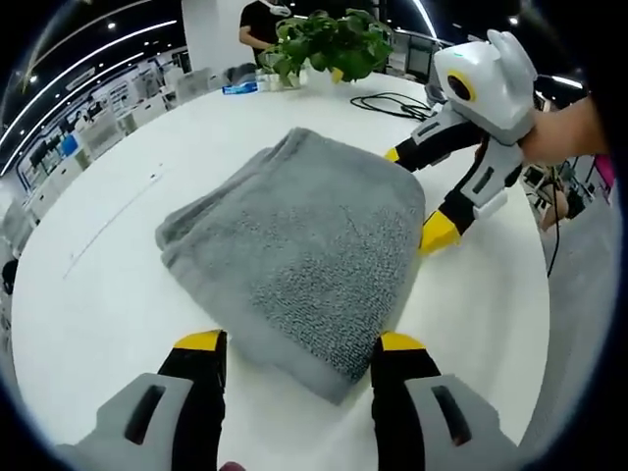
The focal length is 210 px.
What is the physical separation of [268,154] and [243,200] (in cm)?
7.0

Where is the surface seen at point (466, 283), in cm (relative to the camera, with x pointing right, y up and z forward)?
(14.2, -3.9, 14.4)

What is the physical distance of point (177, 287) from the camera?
149 mm

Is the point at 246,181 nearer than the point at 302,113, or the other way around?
the point at 246,181

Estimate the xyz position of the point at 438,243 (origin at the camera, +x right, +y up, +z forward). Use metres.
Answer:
(0.104, -0.003, 0.143)

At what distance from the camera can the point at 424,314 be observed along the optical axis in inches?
5.20

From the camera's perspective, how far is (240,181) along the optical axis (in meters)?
0.184

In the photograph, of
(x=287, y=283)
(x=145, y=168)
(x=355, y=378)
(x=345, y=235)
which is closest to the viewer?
(x=355, y=378)

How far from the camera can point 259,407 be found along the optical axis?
97mm

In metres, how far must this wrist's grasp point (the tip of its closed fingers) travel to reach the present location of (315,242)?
0.051

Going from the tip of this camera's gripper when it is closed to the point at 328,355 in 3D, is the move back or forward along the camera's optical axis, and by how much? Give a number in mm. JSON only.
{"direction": "back", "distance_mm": 32}

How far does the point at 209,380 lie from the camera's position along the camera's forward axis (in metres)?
0.061

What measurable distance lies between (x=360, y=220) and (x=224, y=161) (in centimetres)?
22.3

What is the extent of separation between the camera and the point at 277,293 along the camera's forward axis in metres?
0.114

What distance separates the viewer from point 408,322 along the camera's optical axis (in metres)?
0.130

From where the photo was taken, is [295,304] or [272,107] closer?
[295,304]

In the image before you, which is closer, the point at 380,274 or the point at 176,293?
the point at 380,274

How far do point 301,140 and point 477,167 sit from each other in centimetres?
17.4

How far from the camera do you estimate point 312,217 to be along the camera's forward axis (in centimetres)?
15.2

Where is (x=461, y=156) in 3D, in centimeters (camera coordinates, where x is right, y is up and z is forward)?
(29.2, 15.8, 29.3)

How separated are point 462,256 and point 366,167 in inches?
5.06

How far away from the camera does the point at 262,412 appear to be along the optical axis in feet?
0.310

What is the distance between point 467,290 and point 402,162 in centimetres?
14.4

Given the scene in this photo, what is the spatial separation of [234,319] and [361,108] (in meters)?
0.512

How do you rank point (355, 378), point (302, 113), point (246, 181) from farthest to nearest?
point (302, 113) → point (246, 181) → point (355, 378)

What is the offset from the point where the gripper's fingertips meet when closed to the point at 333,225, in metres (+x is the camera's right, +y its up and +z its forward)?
(0.020, 0.061, 0.022)

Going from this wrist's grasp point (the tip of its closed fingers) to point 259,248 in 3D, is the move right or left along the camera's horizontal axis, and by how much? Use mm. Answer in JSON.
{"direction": "left", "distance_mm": 30}
